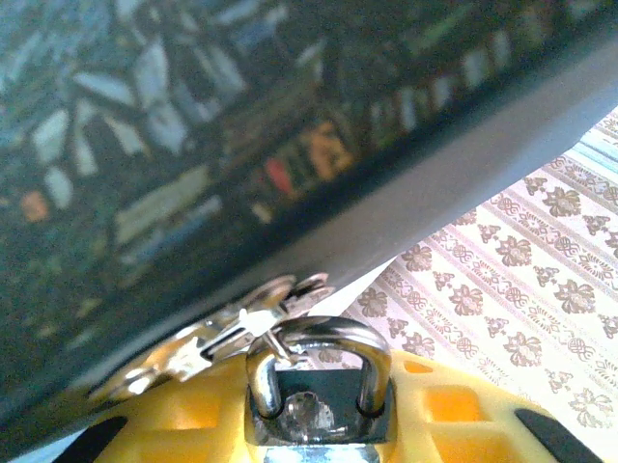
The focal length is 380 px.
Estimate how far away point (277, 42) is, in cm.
4.5
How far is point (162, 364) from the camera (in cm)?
6.0
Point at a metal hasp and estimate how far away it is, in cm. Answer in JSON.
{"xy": [296, 337], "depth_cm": 6.7}
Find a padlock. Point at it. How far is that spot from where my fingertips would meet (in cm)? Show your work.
Where the fingertips would meet: pixel (319, 369), depth ≈ 9.4 cm
Padlock: pixel (319, 415), depth ≈ 7.5 cm
Ahead = object depth − fingertip depth = 7.5 − 9.4 = -1.9 cm
Right of the fingertips ≈ 0.0 cm
Down from the fingertips ≈ 0.2 cm
Straight-line distance = √(ahead² + right² + down²) = √((-1.9)² + 0.0² + 0.2²) = 1.9 cm
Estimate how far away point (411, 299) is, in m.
0.814
